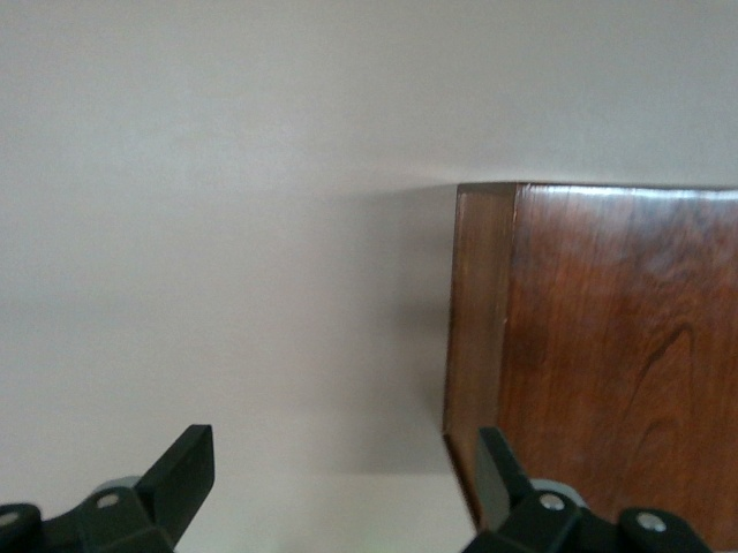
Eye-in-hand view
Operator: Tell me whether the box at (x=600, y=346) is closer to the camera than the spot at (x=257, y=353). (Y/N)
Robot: Y
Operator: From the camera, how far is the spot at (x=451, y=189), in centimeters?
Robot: approximately 56.2 centimeters
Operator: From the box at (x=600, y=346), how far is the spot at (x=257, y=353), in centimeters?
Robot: approximately 41.3 centimeters
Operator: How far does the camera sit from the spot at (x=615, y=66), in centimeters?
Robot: approximately 53.8 centimeters
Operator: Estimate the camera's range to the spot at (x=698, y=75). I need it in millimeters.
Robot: approximately 542 millimeters
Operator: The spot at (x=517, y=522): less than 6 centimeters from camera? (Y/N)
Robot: N
